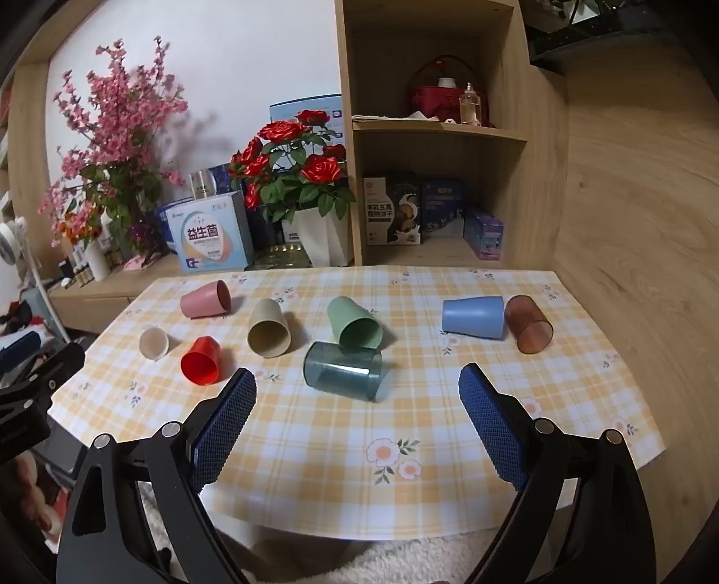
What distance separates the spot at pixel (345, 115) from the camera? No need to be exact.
approximately 50 centimetres
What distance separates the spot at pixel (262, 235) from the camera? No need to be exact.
approximately 91 centimetres
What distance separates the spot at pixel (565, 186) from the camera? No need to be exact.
approximately 51 centimetres
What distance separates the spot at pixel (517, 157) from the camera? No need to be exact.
approximately 54 centimetres
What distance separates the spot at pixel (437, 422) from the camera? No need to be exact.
approximately 32 centimetres
